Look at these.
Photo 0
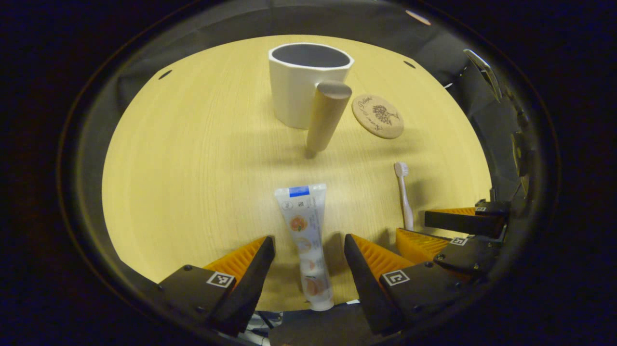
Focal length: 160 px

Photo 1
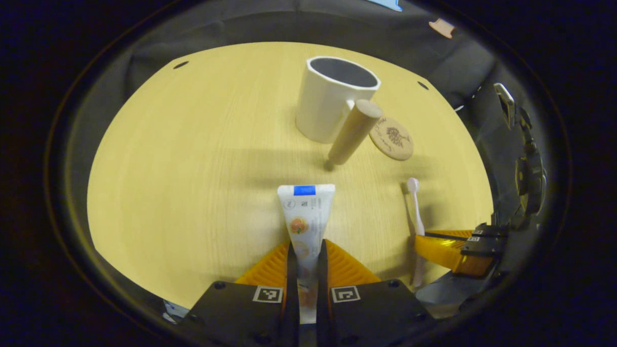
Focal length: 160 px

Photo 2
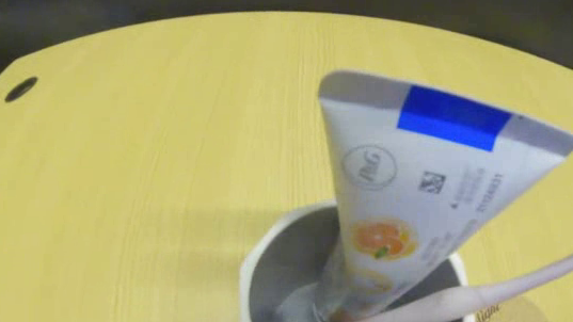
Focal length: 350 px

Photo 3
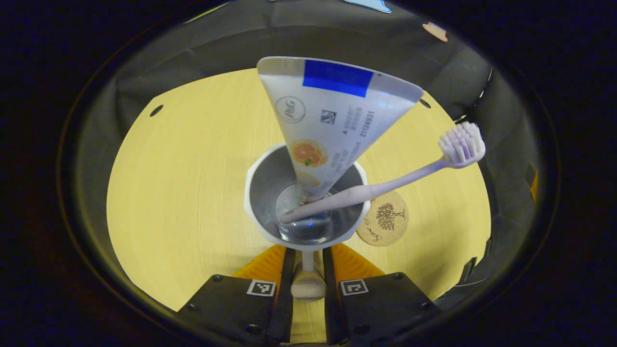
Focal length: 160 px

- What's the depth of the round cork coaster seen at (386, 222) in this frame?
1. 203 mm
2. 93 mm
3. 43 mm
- 1
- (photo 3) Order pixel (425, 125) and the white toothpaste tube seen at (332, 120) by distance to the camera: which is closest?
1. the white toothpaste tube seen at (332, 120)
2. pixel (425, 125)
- 1
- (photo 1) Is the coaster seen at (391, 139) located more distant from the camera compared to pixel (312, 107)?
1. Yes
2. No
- 1
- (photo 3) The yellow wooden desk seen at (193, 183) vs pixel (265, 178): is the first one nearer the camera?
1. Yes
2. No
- 2
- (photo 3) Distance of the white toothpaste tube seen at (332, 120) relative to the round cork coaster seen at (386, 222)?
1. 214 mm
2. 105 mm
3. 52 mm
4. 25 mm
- 1
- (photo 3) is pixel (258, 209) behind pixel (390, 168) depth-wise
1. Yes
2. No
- 2
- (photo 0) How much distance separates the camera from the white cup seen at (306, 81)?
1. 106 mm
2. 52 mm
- 1
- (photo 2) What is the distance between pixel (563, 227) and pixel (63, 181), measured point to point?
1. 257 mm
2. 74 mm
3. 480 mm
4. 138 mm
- 3
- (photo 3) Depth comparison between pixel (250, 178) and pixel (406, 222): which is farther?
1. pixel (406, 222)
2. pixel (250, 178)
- 1
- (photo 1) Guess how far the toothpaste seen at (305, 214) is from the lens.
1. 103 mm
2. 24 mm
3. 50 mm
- 1
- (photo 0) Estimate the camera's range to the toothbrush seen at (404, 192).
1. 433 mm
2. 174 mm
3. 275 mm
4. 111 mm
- 2
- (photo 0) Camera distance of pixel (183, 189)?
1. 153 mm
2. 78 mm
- 1
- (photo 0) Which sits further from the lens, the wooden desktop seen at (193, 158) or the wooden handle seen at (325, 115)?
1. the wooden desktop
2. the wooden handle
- 1
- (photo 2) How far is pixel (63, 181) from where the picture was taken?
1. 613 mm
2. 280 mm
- 2
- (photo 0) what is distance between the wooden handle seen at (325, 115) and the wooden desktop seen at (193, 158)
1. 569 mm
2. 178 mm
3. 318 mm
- 2
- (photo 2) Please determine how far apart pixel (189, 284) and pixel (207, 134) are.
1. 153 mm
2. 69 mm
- 1
